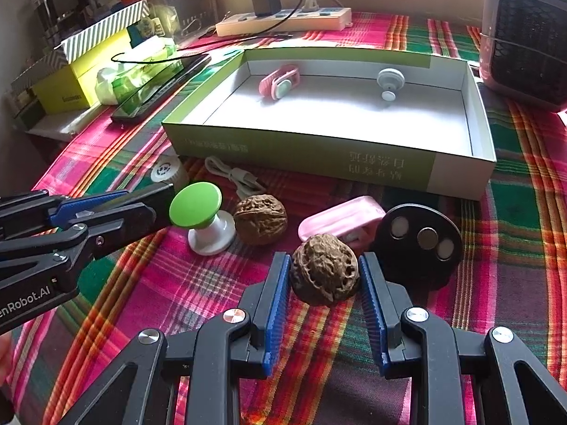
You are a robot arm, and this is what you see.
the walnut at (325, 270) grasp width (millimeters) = 28
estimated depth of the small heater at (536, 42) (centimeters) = 18.7
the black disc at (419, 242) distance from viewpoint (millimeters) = 133
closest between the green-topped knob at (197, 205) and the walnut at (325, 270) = walnut
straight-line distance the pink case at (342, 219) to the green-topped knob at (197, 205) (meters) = 0.081
